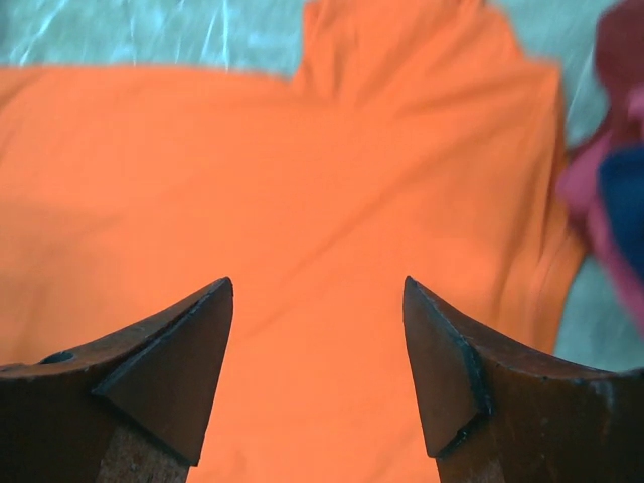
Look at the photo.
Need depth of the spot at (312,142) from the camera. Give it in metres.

Maybe 0.342 metres.

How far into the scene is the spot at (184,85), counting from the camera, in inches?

Roughly 14.6 inches from the viewpoint.

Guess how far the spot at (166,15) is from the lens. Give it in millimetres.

374 millimetres or so.

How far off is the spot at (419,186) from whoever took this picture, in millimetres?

Depth: 323 millimetres.

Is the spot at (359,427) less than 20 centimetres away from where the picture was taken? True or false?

false

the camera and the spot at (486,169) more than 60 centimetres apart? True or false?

false

